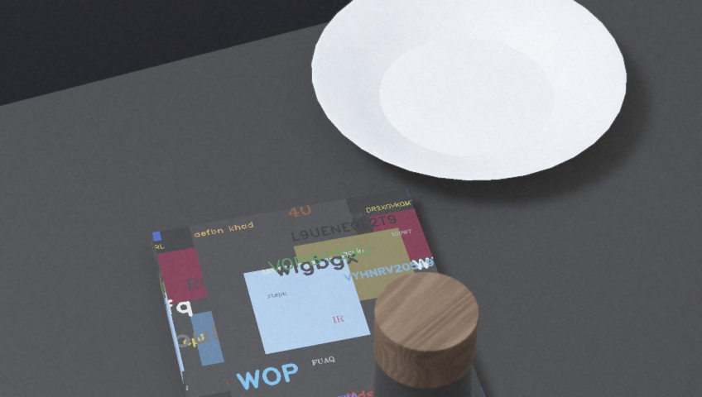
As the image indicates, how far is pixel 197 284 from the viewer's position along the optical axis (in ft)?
3.00

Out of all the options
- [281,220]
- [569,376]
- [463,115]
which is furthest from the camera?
[463,115]

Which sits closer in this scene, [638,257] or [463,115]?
[638,257]

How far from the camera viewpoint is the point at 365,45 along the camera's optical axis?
104.3 cm

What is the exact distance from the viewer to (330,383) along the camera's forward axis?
87.1cm

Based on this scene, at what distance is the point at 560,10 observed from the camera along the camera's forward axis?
1053 millimetres

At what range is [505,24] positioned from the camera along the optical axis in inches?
41.76

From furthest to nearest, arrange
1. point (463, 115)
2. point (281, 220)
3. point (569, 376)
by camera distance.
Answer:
point (463, 115)
point (281, 220)
point (569, 376)

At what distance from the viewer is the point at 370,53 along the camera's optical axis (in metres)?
1.04

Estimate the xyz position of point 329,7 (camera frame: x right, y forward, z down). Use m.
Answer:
(-0.016, 1.294, -0.137)

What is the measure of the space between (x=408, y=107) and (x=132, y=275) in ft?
0.62

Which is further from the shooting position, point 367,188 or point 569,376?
point 367,188

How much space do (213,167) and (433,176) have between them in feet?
0.40

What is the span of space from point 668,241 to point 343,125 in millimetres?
184

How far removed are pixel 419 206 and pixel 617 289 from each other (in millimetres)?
116

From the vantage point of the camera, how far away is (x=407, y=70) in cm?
104.0

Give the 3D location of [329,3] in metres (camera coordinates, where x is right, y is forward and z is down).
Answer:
(-0.015, 1.293, -0.139)

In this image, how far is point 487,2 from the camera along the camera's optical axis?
3.497 feet

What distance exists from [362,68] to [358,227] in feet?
0.41

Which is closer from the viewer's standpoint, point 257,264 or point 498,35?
point 257,264

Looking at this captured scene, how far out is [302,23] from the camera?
129.6 cm

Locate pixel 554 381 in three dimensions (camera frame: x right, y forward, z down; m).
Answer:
(0.099, 0.887, 0.090)
